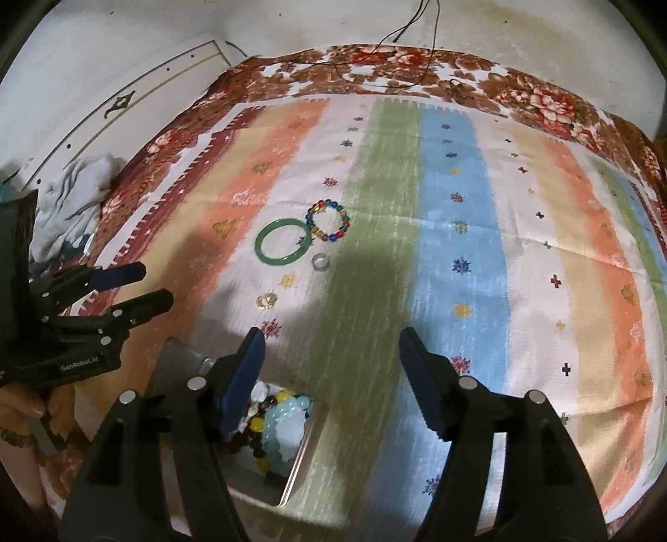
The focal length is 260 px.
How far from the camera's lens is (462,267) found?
270 millimetres

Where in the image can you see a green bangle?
(284, 248)

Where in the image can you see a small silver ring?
[321, 263]

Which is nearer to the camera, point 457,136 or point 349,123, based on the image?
point 457,136

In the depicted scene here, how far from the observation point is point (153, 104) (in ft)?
2.013

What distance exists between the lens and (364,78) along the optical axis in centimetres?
61.7

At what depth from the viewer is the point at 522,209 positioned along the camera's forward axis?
0.304m

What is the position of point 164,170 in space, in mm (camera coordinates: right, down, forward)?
(-409, -240, 486)

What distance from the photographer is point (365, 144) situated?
0.424 metres

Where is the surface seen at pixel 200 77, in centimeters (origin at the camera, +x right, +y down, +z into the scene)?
(-56.4, -81.4, 74.6)

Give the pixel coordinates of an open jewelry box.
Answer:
(302, 450)

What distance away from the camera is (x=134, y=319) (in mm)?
125

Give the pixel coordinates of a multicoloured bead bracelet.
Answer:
(328, 220)

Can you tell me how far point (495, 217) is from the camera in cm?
30.2

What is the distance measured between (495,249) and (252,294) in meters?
0.301

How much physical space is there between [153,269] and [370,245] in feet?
1.044

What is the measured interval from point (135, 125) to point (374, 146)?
825 millimetres

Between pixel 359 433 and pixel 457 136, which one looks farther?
pixel 457 136

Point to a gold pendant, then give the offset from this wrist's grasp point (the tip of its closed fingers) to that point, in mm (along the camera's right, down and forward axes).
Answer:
(267, 300), offset (-74, -2, 146)

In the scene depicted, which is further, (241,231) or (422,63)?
(422,63)

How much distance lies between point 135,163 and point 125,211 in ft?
0.858

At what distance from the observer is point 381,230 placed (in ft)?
1.025
